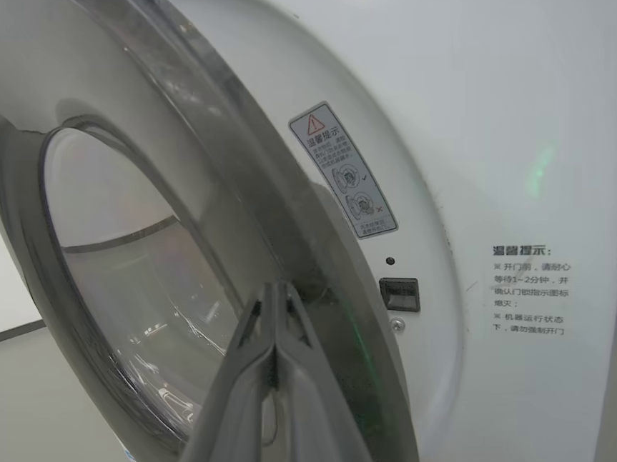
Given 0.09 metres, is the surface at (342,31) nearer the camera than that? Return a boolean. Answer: False
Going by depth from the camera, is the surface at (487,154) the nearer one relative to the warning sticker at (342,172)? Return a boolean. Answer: True
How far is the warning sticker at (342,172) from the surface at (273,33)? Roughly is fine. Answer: The distance is about 0.09 metres.
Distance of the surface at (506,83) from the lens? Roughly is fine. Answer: It's about 0.17 metres away.
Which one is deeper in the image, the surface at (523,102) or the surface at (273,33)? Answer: The surface at (273,33), it's more distant.
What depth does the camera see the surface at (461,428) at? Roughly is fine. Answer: 0.25 metres, roughly.
